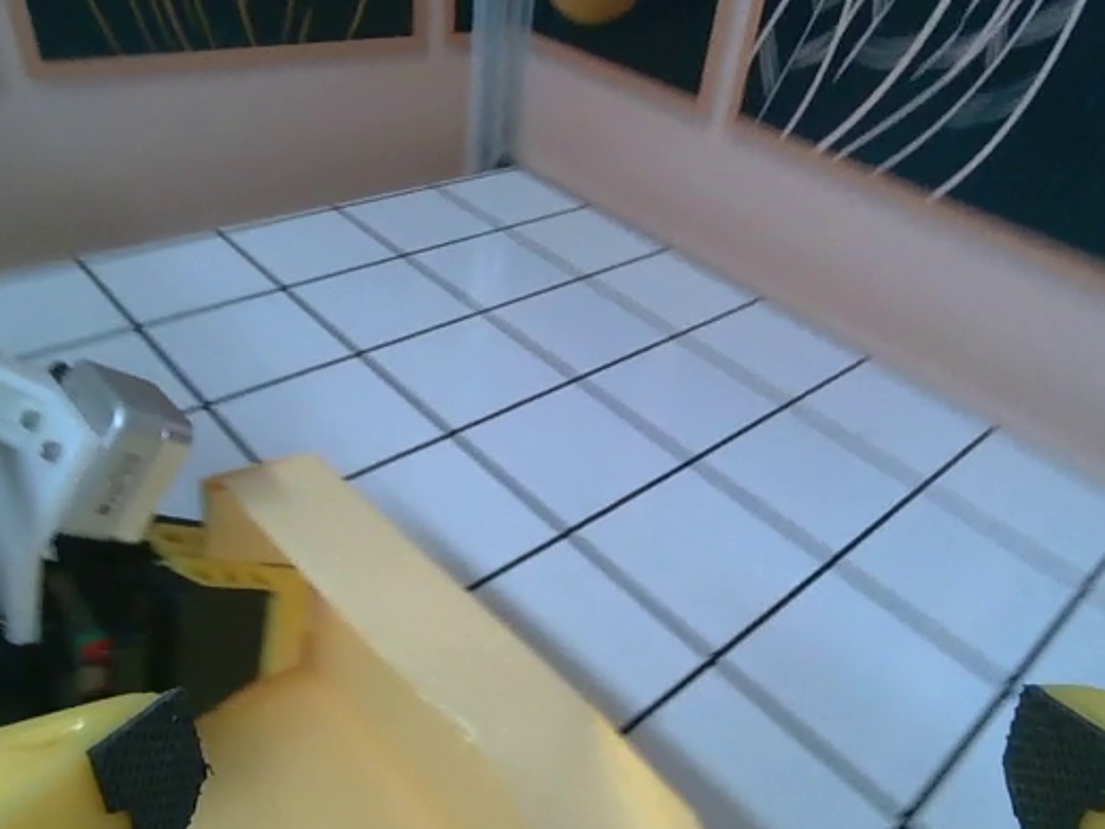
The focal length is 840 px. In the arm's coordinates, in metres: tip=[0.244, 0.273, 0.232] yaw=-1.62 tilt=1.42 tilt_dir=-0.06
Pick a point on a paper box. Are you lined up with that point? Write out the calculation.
Paper box: at (436, 696)
Going straight down, the gripper lands: below the picture
Offset right in the picture ≈ -0.032 m
Offset up in the picture ≈ 0.084 m
Picture right, in the arm's axes = (cos(yaw), sin(yaw)) = (cos(-1.62), sin(-1.62)) = (-0.049, -0.999)
Picture up, in the arm's axes = (-sin(yaw), cos(yaw)) = (0.999, -0.049)
Move = offset right · picture right + offset up · picture up = -0.032 · (-0.049, -0.999) + 0.084 · (0.999, -0.049) = (0.085, 0.028) m
Goal = tip + move = (0.244, 0.273) + (0.085, 0.028) = (0.329, 0.301) m
Length of the move = √(0.085² + 0.028²) = 0.089 m
Lined up (within 0.02 m)? 0.089 ≥ 0.02, so no
